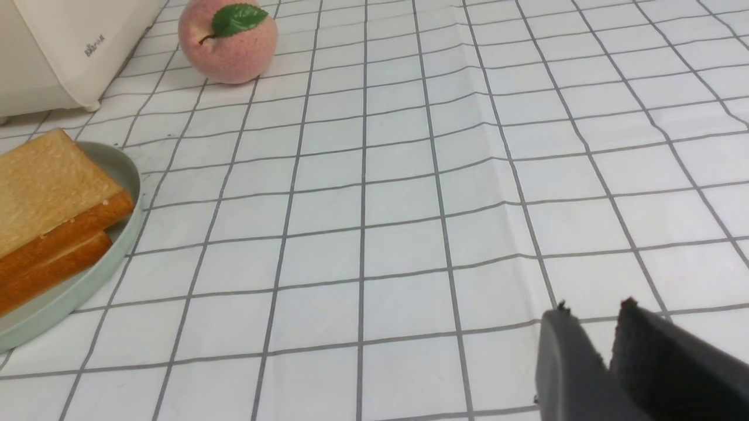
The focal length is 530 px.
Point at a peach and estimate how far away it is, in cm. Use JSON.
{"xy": [227, 44], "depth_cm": 41.7}
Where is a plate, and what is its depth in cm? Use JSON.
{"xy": [126, 169], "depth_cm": 37.1}
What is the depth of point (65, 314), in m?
0.299
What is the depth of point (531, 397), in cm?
22.7
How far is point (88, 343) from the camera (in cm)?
28.5
